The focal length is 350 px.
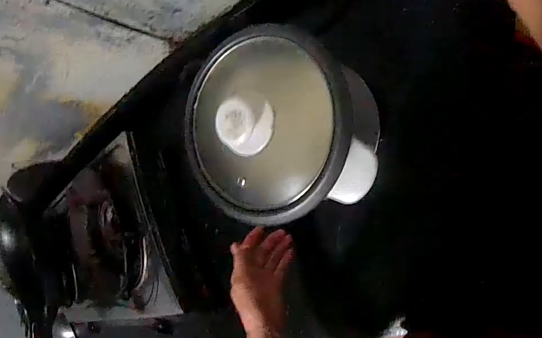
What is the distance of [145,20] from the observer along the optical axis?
0.48 m

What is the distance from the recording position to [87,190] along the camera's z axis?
62.5 centimetres

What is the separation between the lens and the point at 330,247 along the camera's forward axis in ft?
1.58

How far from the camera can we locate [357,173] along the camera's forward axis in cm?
32.1

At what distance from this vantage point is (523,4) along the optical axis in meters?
0.22

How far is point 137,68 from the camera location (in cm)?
59.9

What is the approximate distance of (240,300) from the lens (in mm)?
405

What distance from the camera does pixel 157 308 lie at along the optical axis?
585 mm

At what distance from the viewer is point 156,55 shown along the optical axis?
1.925 ft
